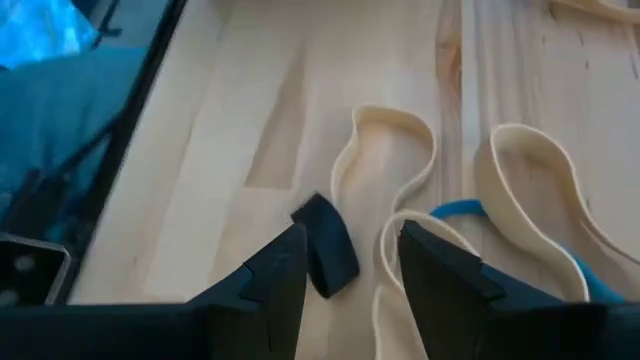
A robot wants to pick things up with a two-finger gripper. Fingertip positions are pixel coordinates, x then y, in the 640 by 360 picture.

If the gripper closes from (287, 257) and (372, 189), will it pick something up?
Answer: Yes

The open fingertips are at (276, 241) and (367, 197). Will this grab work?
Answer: Yes

